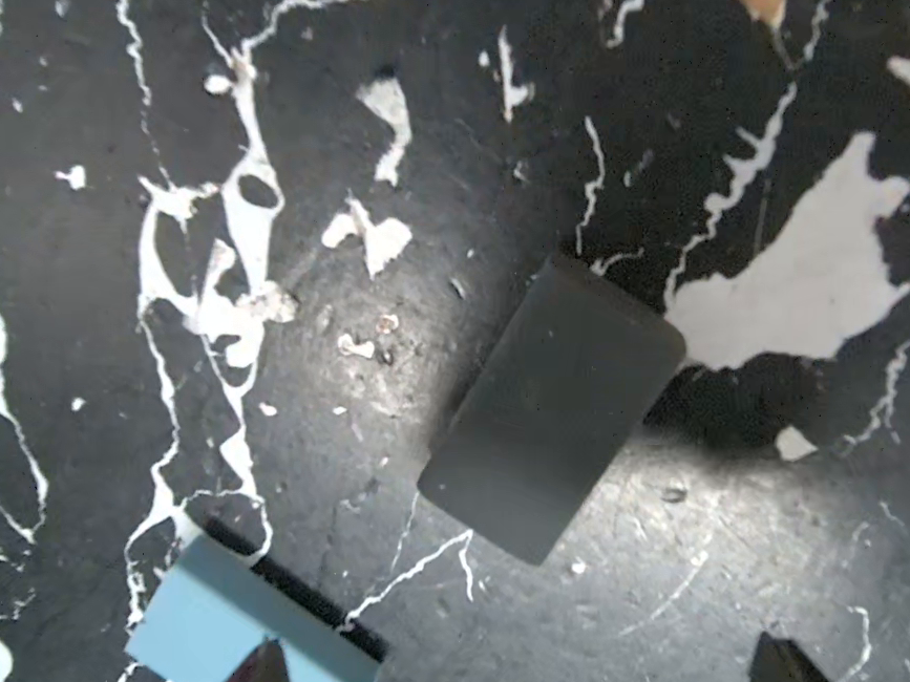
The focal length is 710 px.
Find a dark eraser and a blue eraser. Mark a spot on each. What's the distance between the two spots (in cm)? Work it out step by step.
Dark eraser: pixel (583, 361), depth ≈ 10.8 cm
Blue eraser: pixel (218, 611), depth ≈ 13.1 cm
Difference in the image plane ≈ 8.0 cm
Depth difference = 13.1 − 10.8 = 2.3 cm
Total distance = √(difference in the image plane² + depth difference²) = √(8.0² + 2.3²) = 8.3 cm
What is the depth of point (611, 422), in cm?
11.0
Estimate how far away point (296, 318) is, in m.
0.124
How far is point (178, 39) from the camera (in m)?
0.113
